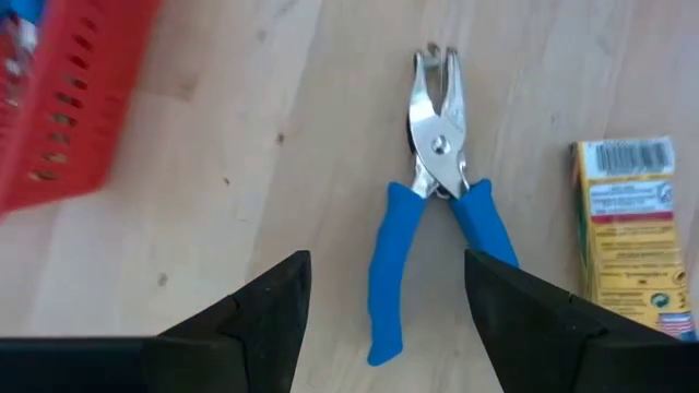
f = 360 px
Operator: left or right of the gripper, the yellow packet seen at 635,276? Format: JSON
Robot: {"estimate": "right"}
Operator: Are the gripper fingertips closer than 13 cm to the blue-handled plier seen at 435,127? Format: JSON
Robot: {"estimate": true}
Operator: How far does the TCP still need to travel forward to reach the level of the yellow packet seen at 635,276? I need it in centimeters. Roughly is fine. Format: JSON
Robot: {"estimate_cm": 2}
